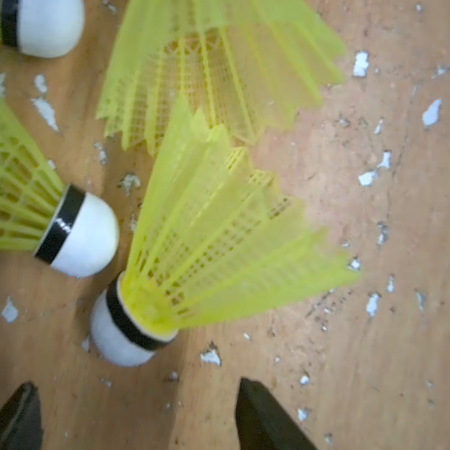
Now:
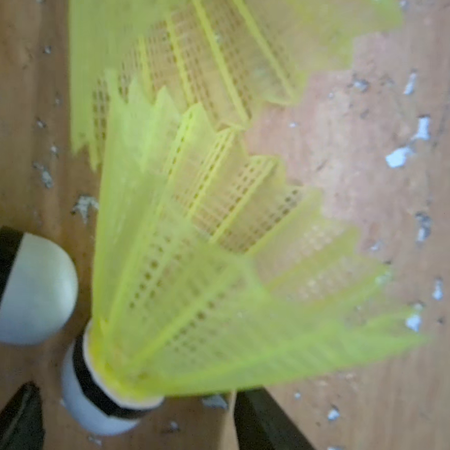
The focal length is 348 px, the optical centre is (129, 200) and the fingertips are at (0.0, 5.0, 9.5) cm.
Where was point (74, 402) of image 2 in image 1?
[102, 332]
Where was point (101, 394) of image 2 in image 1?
[128, 322]
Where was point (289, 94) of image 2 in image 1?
[284, 122]
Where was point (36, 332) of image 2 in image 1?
[86, 267]
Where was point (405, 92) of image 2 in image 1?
[375, 132]
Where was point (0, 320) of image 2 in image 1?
[63, 249]
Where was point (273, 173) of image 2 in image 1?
[270, 184]
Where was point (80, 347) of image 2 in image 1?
[113, 288]
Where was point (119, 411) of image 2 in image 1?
[140, 338]
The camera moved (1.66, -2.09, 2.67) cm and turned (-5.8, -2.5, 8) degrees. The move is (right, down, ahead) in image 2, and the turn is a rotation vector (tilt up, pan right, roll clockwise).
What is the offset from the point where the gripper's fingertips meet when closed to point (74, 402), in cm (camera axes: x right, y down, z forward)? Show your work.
Same point in image 1: (102, 332)
Lens distortion: small
Without the rotation = (102, 332) rotated by (5.8, 2.5, -8) degrees = (133, 294)
Shift in y = 294 - 402 = -108 px
Pixels from centre = 294 - 200 = 94 px
Depth = (focal length * move down - pixels from centre * move ahead) / shift = (348 * (-2.09) - 94 * 2.67) / (-108) = (-727.32 - 250.98) / (-108) = -978.3 / (-108) = 9.1 cm
Right of the camera ~ -1.4 cm
Down from the camera ~ 4.9 cm
From the fingertips = (right, down, depth) - fingertips = (-1.4, 4.9, 9.1) - (0.0, 5.0, 9.5) = (-1.4, -0.1, -0.4) cm
Between the fingers? yes
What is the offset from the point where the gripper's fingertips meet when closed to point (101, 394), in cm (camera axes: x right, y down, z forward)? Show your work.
Same point in image 1: (128, 322)
Lens distortion: small
Without the rotation = (128, 322) rotated by (5.8, 2.5, -8) degrees = (157, 282)
Shift in y = 282 - 394 = -112 px
Pixels from centre = 282 - 200 = 82 px
Depth = (focal length * move down - pixels from centre * move ahead) / shift = (348 * (-2.09) - 82 * 2.67) / (-112) = (-727.32 - 218.94) / (-112) = -946.26 / (-112) = 8.4 cm
Right of the camera ~ -0.7 cm
Down from the camera ~ 4.4 cm
From the fingertips = (right, down, depth) - fingertips = (-0.7, 4.4, 8.4) - (0.0, 5.0, 9.5) = (-0.7, -0.6, -1.1) cm
Between the fingers? maybe
